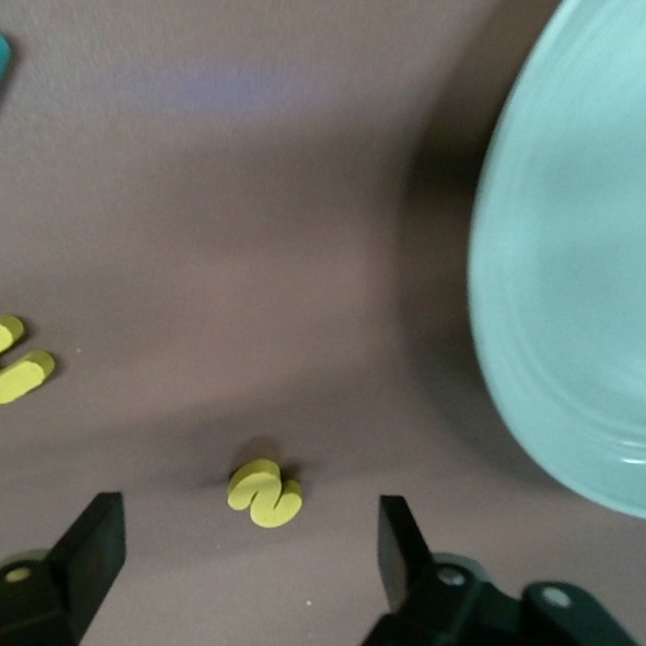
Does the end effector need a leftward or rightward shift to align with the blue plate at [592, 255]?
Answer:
right
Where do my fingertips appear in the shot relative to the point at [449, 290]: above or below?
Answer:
below
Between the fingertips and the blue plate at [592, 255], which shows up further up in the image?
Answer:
the blue plate at [592, 255]
